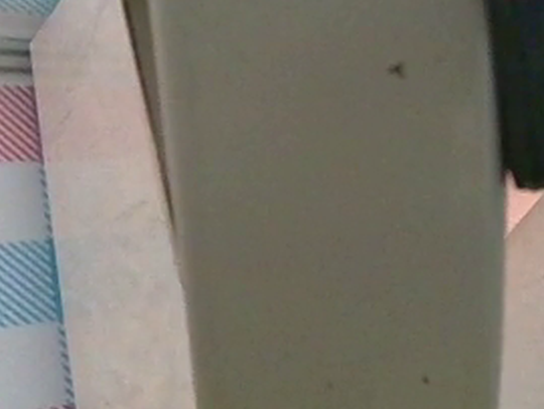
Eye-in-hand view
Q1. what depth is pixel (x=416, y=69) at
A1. Depth: 4.6 cm.

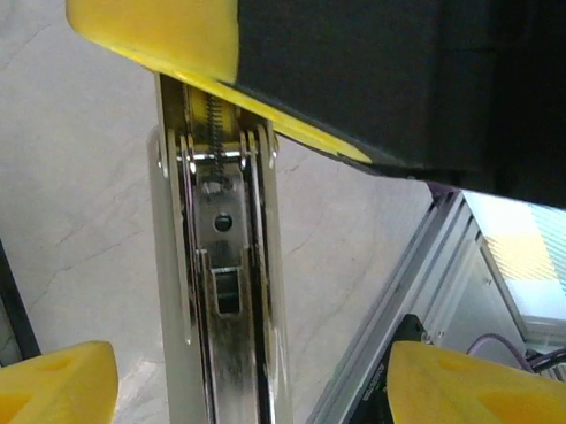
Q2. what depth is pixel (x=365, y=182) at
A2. Depth: 50.2 cm.

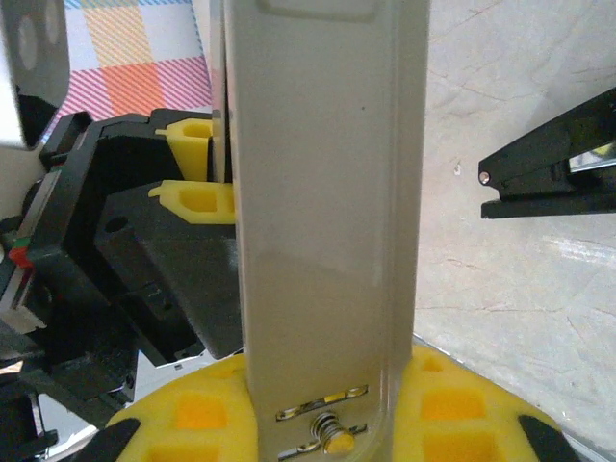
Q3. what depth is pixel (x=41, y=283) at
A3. Depth: 9.3 cm.

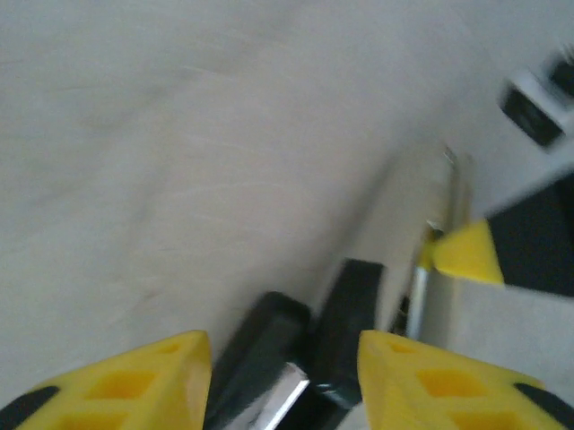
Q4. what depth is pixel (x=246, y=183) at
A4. Depth: 18.6 cm.

